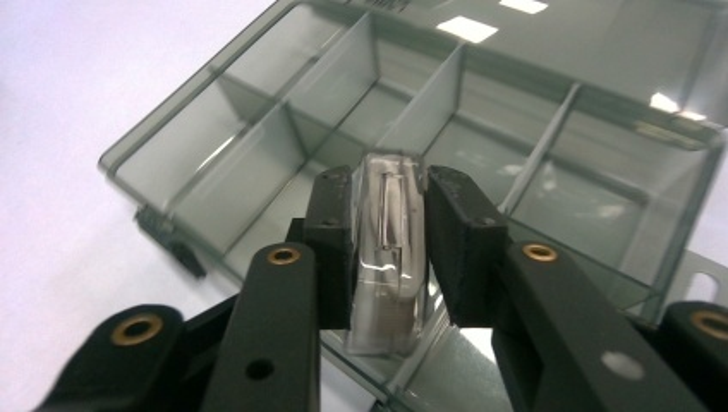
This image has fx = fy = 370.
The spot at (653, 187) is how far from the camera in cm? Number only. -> 15.6
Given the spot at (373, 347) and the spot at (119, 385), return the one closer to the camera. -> spot at (119, 385)
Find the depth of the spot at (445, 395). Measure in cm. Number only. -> 13.0
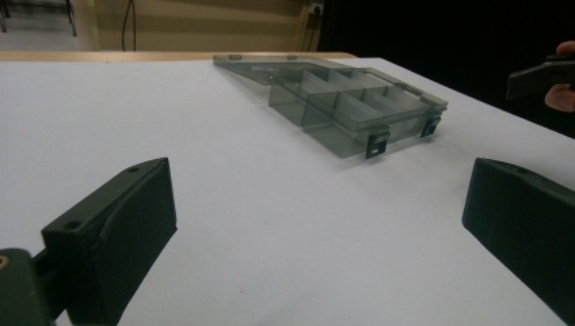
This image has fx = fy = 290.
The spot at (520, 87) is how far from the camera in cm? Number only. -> 28.7
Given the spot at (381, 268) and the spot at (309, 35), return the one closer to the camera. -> spot at (381, 268)
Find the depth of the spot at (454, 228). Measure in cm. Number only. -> 23.2
